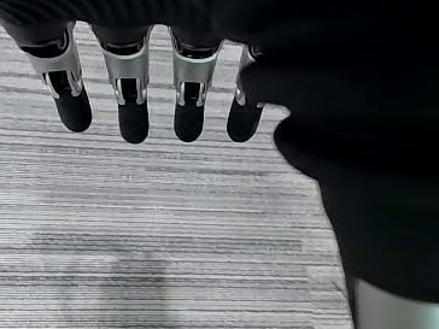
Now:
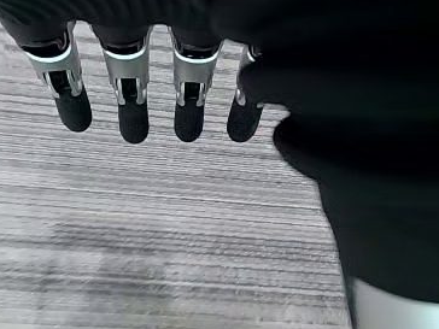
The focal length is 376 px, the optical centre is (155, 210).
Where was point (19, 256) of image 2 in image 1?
[6, 259]
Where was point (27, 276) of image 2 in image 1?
[13, 275]
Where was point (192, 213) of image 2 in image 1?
[141, 219]
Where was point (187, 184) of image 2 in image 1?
[137, 196]
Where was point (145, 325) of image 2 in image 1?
[105, 308]
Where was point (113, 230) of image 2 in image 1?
[78, 235]
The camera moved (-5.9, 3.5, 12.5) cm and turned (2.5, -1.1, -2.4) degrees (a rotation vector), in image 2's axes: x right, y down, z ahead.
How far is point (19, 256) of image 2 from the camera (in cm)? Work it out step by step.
Match in image 1: (6, 259)
Lens distortion: small
With the camera's turn undone = (6, 259) rotated by (-2.5, 1.1, 2.4) degrees = (11, 269)
Shift in y = 269 - 256 = 13 px
Pixels from centre = 269 - 210 = 59 px
Depth = (focal length × move down - pixels from centre × move ahead) / shift = (376 × 3.5 - 59 × 12.5) / 13 = (1316 - 737.5) / 13 = 578.5 / 13 = 44.5 cm
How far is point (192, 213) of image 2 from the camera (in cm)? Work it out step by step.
Match in image 1: (141, 219)
Lens distortion: small
With the camera's turn undone = (141, 219) rotated by (-2.5, 1.1, 2.4) degrees = (147, 235)
Shift in x = 147 - 192 = -45 px
Pixels from centre = 147 - 155 = -8 px
Depth = (focal length × move right - pixels from centre × move ahead) / shift = (376 × (-5.9) - (-8) × 12.5) / (-45) = (-2218.4 - (-100)) / (-45) = -2118.4 / (-45) = 47.1 cm
